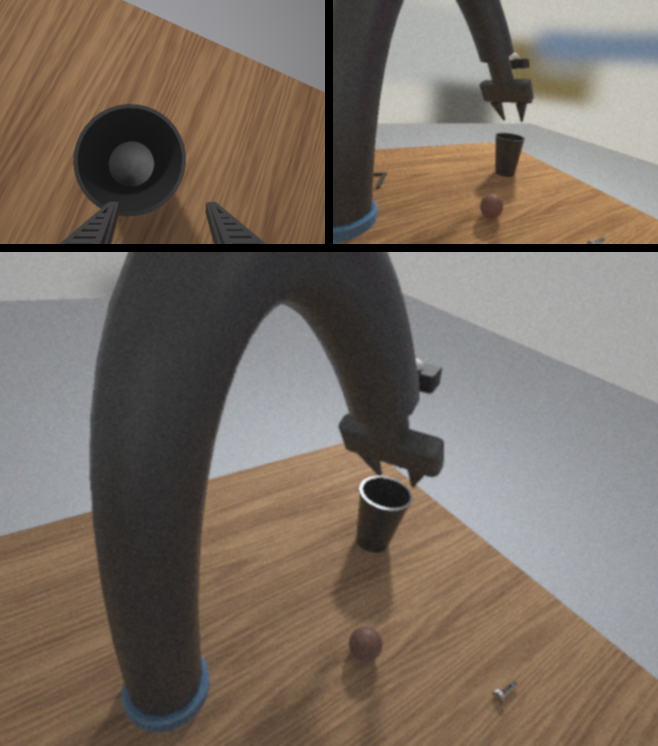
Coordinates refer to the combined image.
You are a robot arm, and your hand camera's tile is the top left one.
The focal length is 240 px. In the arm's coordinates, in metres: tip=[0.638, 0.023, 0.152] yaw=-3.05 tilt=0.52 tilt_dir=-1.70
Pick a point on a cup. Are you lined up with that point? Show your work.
Cup: pixel (129, 159)
Where the gripper would land: (149, 192)
Offset right in the image: about -0.019 m
Offset up in the image: about 0.034 m
Image right, in the arm's axes = (cos(yaw), sin(yaw)) = (cos(-3.05), sin(-3.05)) = (-0.996, -0.091)
Image up, in the arm's axes = (-sin(yaw), cos(yaw)) = (0.091, -0.996)
Move = offset right * image right + offset up * image up = -0.019 * (-0.996, -0.091) + 0.034 * (0.091, -0.996) = (0.022, -0.032) m
Target = tip + move = (0.638, 0.023) + (0.022, -0.032) = (0.660, -0.009) m
Length of the move = sqrt(0.022^2 + (-0.032)^2) = 0.039 m
Lined up (within 0.02 m)? 0.039 >= 0.02, so no
